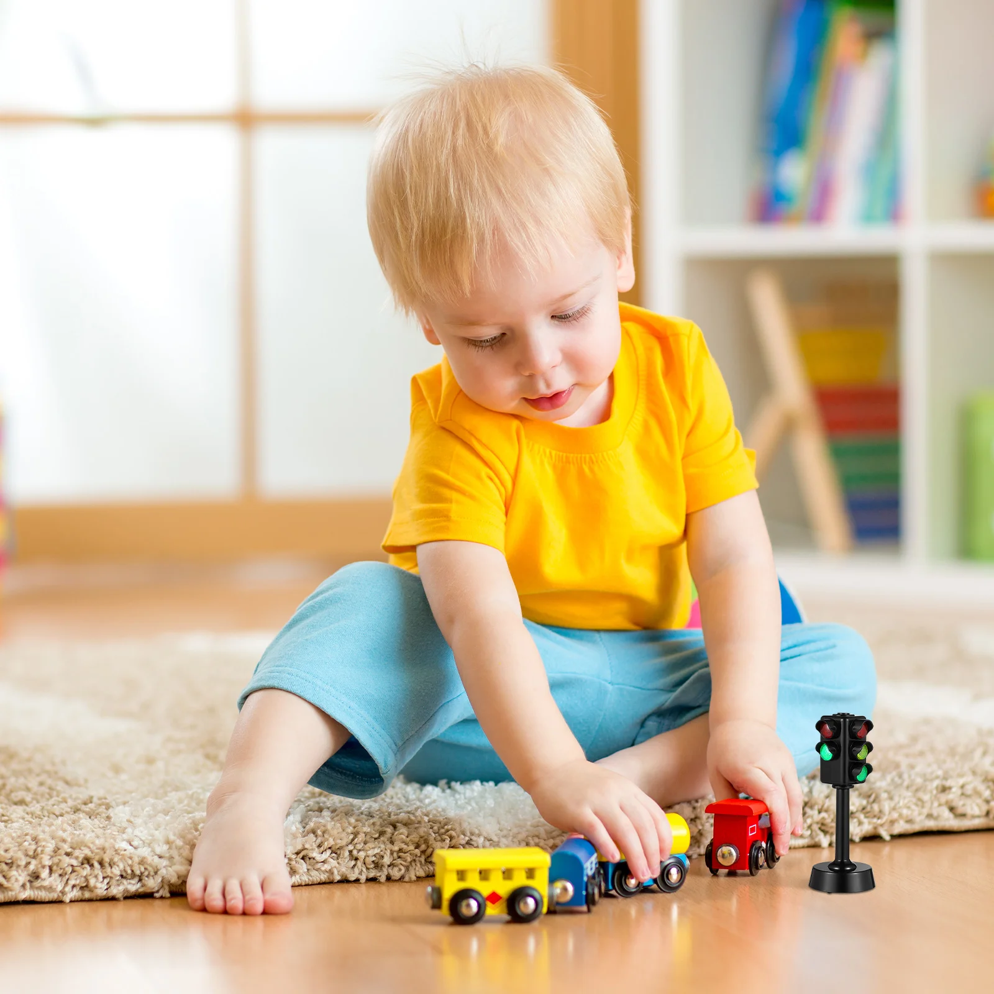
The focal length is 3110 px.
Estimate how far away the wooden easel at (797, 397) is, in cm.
345.2
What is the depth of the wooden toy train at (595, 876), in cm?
163.4
